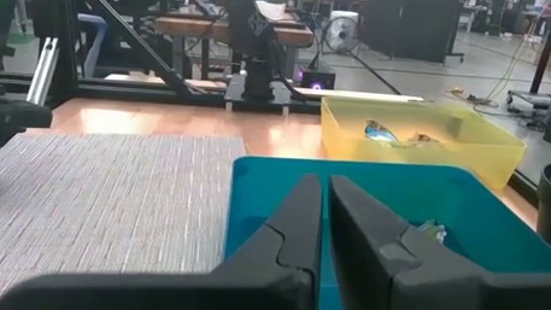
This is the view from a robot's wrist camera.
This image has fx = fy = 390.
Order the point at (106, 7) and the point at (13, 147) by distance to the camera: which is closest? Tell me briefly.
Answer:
The point at (13, 147) is in front.
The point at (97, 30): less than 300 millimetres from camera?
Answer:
no
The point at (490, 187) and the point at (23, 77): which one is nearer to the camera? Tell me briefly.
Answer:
The nearer one is the point at (490, 187).
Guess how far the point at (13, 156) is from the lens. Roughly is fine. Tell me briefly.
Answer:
509 millimetres from the camera.
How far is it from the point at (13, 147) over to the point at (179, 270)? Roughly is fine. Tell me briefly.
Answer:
Best guess: 344 millimetres.
